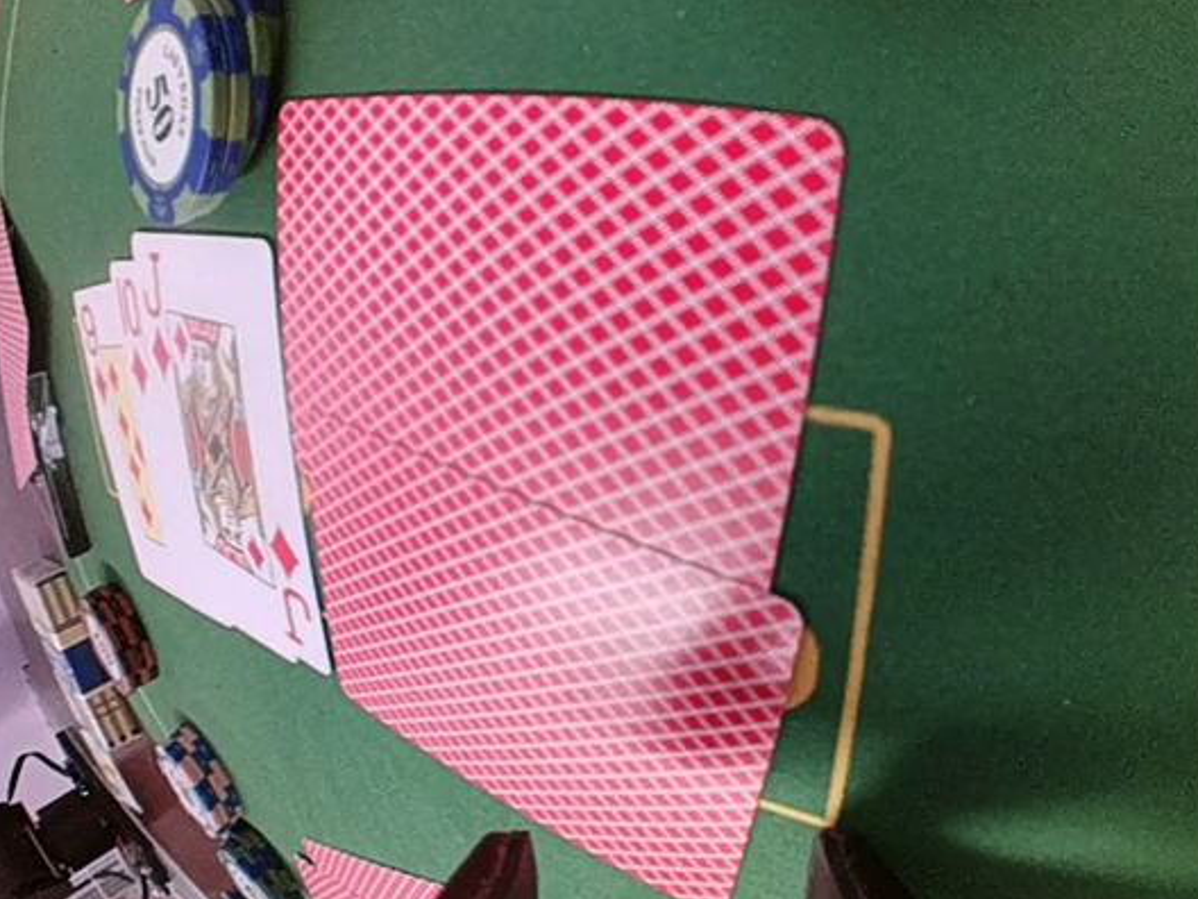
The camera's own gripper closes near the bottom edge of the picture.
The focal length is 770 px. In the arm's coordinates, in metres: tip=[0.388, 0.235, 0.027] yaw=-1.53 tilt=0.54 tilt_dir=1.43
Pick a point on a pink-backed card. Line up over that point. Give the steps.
Pink-backed card: at (561, 296)
Where the gripper would land: (712, 824)
Offset right in the image ≈ -0.017 m
Offset up in the image ≈ 0.073 m
Image right, in the arm's axes = (cos(yaw), sin(yaw)) = (cos(-1.53), sin(-1.53)) = (0.041, -0.999)
Image up, in the arm's axes = (-sin(yaw), cos(yaw)) = (0.999, 0.041)
Move = offset right · image right + offset up · image up = -0.017 · (0.041, -0.999) + 0.073 · (0.999, 0.041) = (0.072, 0.020) m
Target = tip + move = (0.388, 0.235) + (0.072, 0.020) = (0.460, 0.255) m
Length of the move = √(0.072² + 0.020²) = 0.075 m
Lined up before the move (within 0.02 m)? 0.075 ≥ 0.02, so no
